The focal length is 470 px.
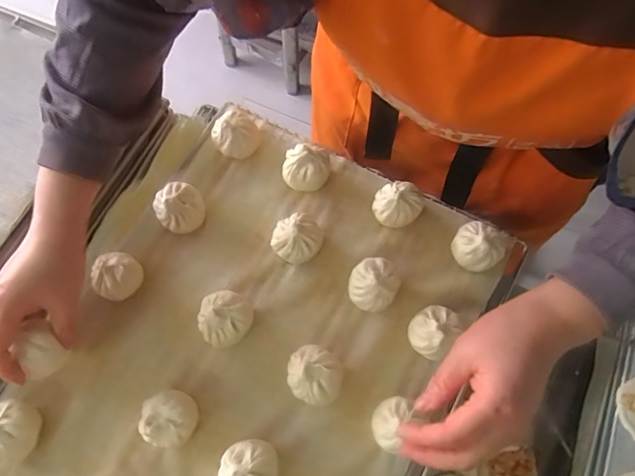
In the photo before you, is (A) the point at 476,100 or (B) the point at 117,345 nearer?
(A) the point at 476,100

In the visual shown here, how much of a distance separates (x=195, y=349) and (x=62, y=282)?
0.15 m

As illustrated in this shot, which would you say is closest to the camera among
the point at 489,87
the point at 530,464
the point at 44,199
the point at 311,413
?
the point at 489,87

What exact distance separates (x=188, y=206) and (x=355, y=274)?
0.632ft

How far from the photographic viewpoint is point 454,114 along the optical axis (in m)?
0.35

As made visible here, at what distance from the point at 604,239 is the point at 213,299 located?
34.0cm

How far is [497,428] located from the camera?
13.14 inches

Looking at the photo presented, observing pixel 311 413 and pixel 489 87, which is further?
pixel 311 413

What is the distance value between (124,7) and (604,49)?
33.5cm

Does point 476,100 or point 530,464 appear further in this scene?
point 530,464

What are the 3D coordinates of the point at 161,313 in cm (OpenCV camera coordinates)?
(-16.8, 8.2, 50.0)

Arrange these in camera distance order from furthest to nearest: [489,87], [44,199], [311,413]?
1. [311,413]
2. [44,199]
3. [489,87]

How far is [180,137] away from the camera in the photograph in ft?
1.94

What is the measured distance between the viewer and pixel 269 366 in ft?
1.57

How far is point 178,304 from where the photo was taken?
1.655 ft

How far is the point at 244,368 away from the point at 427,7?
36.2cm

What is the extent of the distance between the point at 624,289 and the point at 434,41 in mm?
219

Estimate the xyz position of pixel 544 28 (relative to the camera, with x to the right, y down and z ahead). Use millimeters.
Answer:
(121, -112, 258)

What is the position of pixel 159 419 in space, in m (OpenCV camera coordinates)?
(-0.145, 0.167, 0.425)

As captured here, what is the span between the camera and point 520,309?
0.36m

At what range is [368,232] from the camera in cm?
53.0

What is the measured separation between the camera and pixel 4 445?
415 millimetres

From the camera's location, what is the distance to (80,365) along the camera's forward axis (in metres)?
0.47
